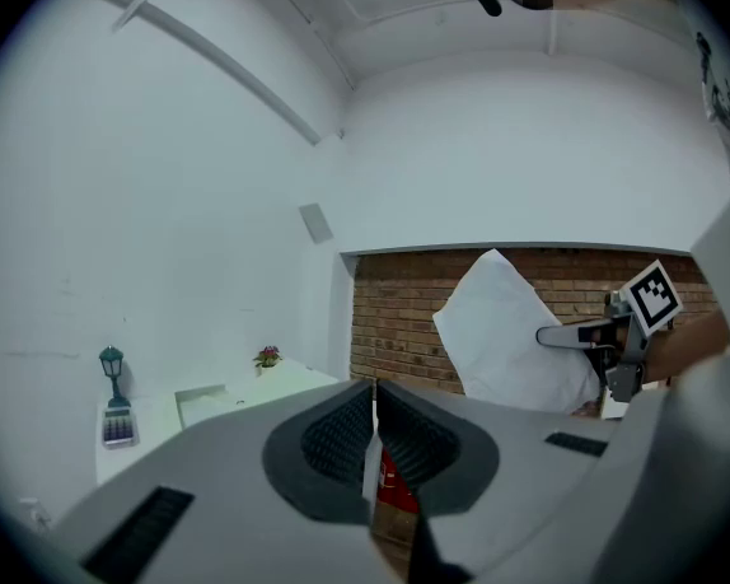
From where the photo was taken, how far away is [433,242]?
2.853 feet

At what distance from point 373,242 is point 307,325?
602 millimetres

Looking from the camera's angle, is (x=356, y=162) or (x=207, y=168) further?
(x=356, y=162)

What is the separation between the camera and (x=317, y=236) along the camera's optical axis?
109.2cm

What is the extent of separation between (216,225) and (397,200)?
2.838 feet

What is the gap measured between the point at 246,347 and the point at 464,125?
163.4cm

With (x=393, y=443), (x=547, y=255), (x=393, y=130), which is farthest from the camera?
(x=393, y=130)

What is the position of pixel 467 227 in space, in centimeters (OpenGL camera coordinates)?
(47.7, 30.2, -80.0)

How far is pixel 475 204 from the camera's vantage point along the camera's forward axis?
30.96 inches

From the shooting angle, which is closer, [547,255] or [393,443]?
[393,443]

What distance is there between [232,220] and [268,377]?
2.180 feet

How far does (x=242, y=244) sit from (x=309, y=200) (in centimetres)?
45.3

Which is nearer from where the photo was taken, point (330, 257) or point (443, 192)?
point (443, 192)

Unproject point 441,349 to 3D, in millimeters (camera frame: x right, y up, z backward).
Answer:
(397, -299, -932)

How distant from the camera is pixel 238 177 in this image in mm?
677

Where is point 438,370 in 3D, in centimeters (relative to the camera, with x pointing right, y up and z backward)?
(38.0, -41.5, -92.6)

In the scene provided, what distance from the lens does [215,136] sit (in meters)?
0.542

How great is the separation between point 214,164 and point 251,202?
23.0 cm

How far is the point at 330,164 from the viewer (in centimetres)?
100.8

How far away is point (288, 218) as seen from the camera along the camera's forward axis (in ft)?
3.107

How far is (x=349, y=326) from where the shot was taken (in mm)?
1188

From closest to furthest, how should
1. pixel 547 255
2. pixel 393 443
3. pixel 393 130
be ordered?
pixel 393 443, pixel 547 255, pixel 393 130

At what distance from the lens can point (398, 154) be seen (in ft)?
3.219
